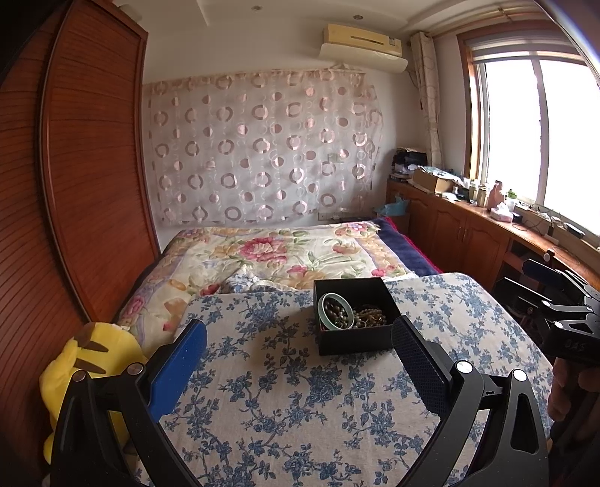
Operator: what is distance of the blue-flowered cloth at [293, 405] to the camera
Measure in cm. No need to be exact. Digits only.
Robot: 25
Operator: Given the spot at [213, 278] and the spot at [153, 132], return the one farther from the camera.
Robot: spot at [153, 132]
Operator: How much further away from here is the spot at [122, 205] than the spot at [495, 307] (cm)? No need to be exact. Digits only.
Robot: 48
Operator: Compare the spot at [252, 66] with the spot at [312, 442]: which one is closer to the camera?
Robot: spot at [312, 442]
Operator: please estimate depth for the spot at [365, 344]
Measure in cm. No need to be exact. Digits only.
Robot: 31
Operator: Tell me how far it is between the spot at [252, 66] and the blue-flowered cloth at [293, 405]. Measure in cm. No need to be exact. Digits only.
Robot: 232
